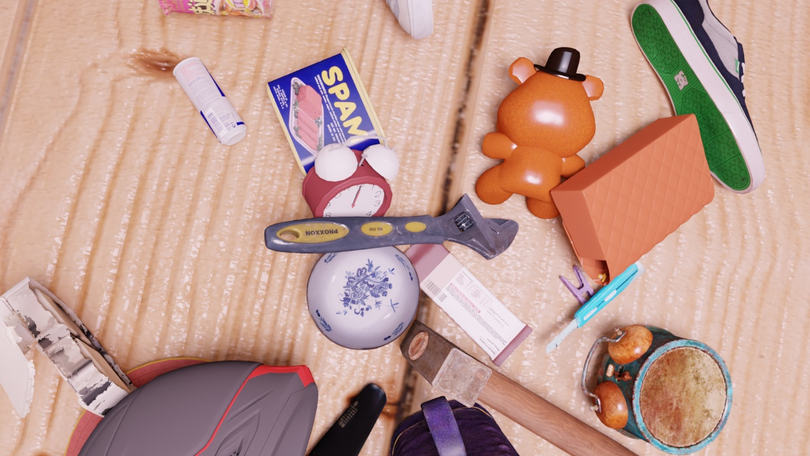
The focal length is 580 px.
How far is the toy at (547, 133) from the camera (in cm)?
60.4
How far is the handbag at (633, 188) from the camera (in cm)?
60.6
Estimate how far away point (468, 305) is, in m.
0.62
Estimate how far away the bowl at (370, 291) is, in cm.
60.3
